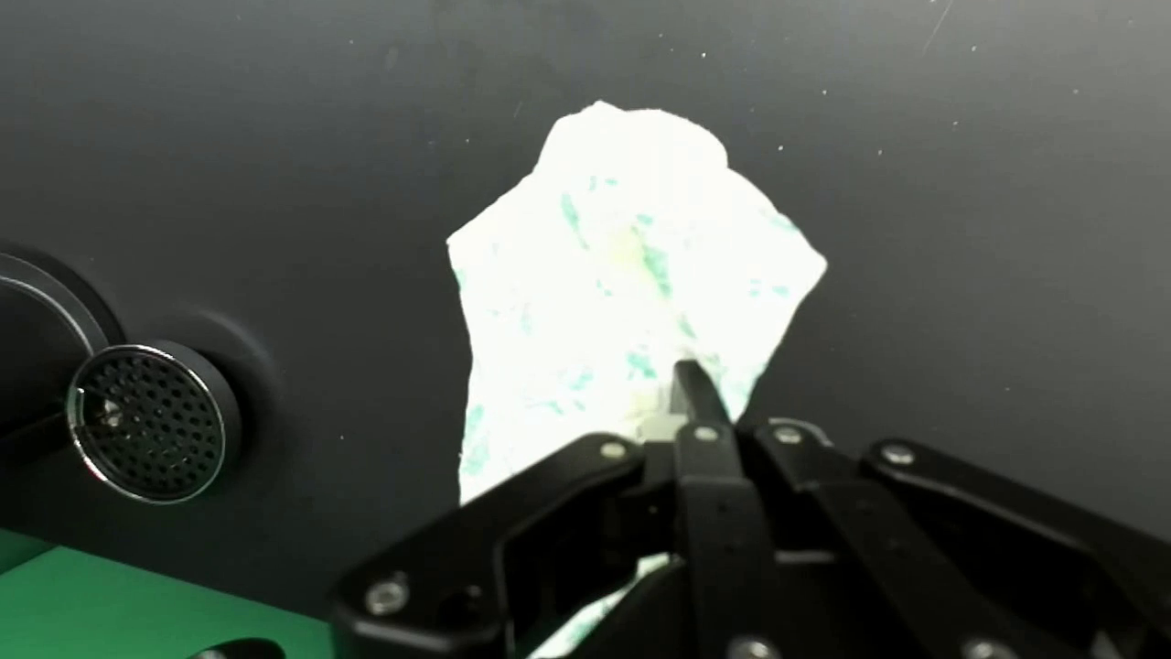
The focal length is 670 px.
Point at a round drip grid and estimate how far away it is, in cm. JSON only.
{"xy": [152, 421], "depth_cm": 36.0}
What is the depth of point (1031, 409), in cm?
33.9
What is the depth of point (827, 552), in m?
0.097
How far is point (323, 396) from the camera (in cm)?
37.6
